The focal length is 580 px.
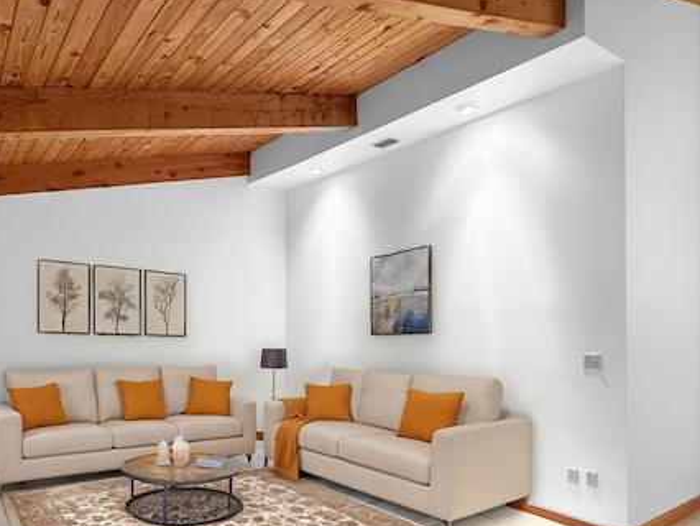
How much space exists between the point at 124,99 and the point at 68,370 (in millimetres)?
2726

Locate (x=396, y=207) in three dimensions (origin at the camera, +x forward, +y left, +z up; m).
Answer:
(5.59, -0.42, 0.50)

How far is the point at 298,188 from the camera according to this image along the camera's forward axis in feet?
22.7

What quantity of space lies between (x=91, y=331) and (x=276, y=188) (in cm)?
271

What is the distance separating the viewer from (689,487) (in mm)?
4299

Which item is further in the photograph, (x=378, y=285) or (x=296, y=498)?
(x=378, y=285)

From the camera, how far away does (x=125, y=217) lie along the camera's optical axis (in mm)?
5909

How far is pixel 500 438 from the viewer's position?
13.3 feet

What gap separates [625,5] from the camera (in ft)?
12.9

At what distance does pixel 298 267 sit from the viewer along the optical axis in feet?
22.5

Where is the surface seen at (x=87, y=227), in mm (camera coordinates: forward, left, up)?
(5663, 2642, 359)

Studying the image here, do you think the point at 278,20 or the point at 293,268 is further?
the point at 293,268

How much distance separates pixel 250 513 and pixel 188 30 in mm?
3143

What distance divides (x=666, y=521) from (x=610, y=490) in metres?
0.57

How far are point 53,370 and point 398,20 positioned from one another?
14.1 feet

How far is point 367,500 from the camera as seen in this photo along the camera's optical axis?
173 inches

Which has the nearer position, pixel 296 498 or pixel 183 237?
pixel 296 498

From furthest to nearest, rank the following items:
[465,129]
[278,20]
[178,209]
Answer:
[178,209] → [465,129] → [278,20]

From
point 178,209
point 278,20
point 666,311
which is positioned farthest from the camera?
point 178,209

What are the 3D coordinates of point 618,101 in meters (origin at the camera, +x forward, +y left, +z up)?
(4.00, -1.67, 1.01)

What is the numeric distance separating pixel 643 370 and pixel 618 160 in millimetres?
1351

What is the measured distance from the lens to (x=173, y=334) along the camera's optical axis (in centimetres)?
612

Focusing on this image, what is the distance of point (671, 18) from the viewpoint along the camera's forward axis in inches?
172
